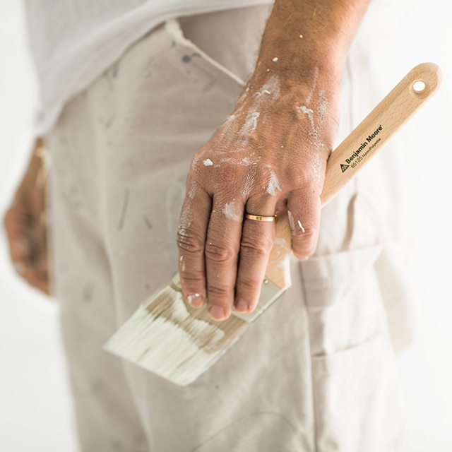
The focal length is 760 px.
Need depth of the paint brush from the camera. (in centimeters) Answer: Approximately 57.3 centimetres
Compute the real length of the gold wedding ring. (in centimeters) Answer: Approximately 2.0 centimetres
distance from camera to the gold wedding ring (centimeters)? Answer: Approximately 50.9 centimetres
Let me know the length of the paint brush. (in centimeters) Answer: Approximately 31.2 centimetres
